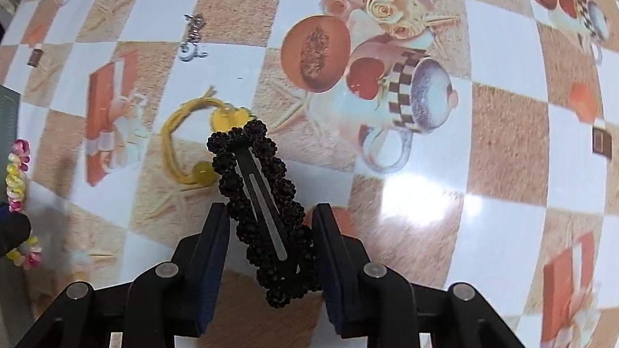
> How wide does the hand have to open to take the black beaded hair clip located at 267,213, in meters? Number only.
0.025
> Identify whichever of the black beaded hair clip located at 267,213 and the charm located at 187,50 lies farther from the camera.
charm
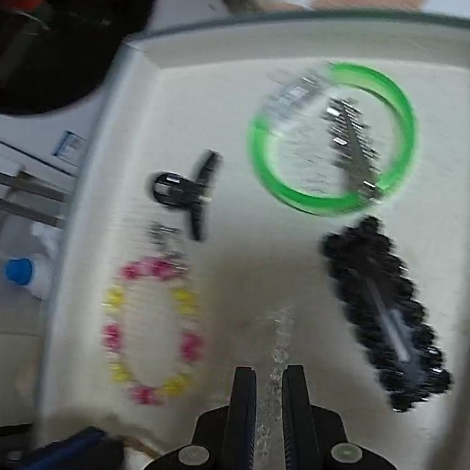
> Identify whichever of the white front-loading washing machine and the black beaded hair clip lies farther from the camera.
white front-loading washing machine
